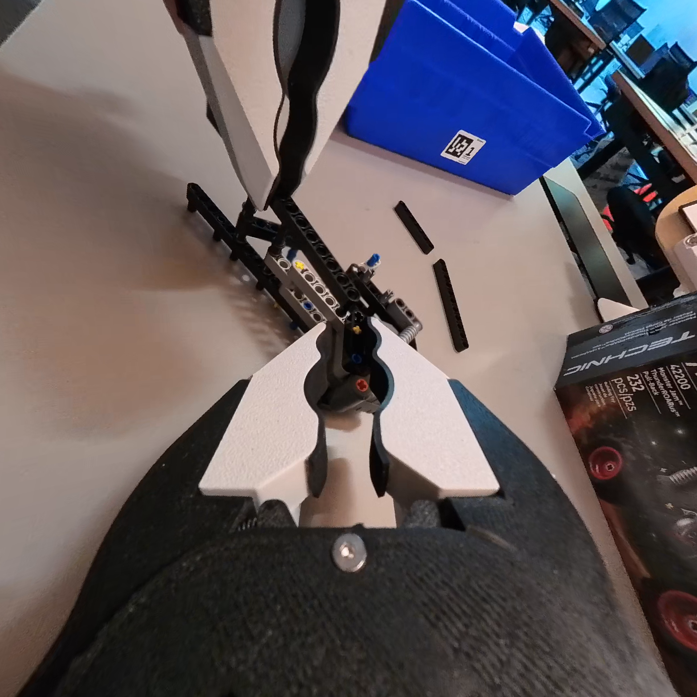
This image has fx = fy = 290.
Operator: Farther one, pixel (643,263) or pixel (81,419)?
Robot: Pixel (643,263)
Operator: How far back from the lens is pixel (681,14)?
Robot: 3685 millimetres
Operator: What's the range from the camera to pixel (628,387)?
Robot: 223 millimetres
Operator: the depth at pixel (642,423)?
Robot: 215 millimetres
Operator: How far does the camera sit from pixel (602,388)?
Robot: 238 millimetres
